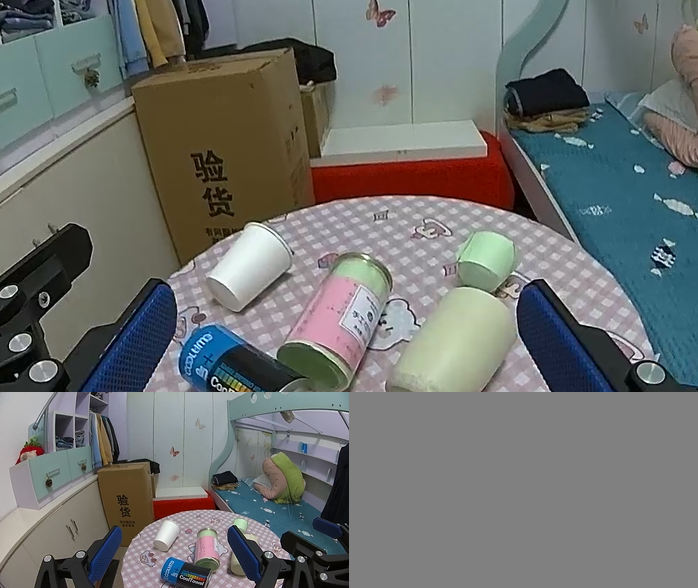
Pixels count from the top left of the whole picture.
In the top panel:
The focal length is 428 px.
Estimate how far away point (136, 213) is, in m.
1.179
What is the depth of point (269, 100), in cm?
112.2
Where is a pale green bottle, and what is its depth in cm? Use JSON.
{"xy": [450, 359], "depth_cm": 28.4}
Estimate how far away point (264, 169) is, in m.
1.205
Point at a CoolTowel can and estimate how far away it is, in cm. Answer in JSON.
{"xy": [247, 383], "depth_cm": 28.6}
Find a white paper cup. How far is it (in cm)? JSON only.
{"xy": [247, 266], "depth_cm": 44.9}
